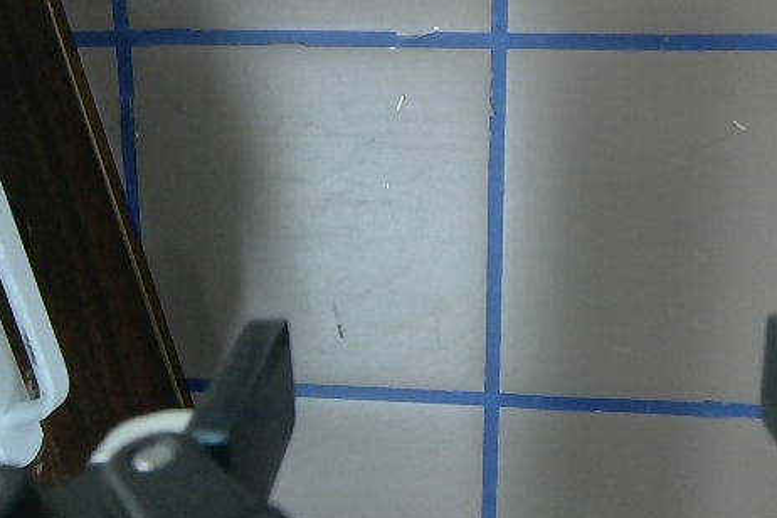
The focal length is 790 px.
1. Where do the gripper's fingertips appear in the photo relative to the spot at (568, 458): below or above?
above
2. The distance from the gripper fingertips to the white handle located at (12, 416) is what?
29.2 cm
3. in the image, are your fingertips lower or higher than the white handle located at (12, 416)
higher
